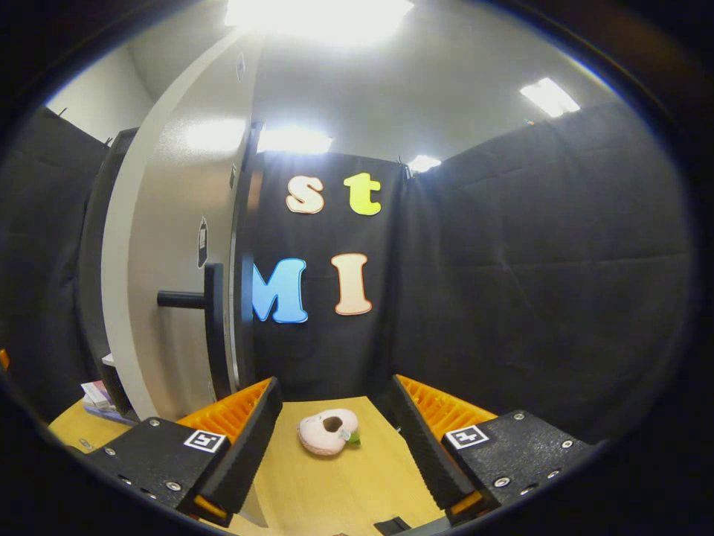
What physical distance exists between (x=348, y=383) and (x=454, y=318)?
0.512 meters

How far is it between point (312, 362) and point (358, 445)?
0.429m

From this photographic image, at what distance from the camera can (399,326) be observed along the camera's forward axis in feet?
3.071

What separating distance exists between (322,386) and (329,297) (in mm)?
417

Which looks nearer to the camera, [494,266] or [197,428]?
[197,428]

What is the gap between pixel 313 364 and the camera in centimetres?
83.6

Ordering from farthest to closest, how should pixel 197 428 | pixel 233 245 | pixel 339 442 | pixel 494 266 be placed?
pixel 494 266
pixel 339 442
pixel 233 245
pixel 197 428

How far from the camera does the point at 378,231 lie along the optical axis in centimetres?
103.5

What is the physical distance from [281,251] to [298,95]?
127.9cm

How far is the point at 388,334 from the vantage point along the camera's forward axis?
0.948 metres

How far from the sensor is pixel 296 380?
0.802 m

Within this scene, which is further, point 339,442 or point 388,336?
point 388,336

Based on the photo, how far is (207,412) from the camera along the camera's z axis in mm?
76

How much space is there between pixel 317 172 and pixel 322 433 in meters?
1.145

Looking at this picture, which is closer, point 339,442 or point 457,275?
point 339,442

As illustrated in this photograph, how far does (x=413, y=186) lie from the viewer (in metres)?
1.048

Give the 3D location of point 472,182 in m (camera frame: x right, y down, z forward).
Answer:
(0.456, -0.372, 0.784)

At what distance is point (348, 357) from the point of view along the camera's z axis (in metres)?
0.882

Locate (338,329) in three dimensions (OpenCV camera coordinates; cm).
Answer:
(-6.8, 27.3, 89.4)

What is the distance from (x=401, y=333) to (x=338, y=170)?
2.916 ft

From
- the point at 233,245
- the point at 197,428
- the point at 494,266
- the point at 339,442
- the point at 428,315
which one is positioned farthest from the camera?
the point at 428,315

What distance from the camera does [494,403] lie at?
0.533 m

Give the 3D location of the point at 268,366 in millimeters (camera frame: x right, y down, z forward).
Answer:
(-326, 426, 778)
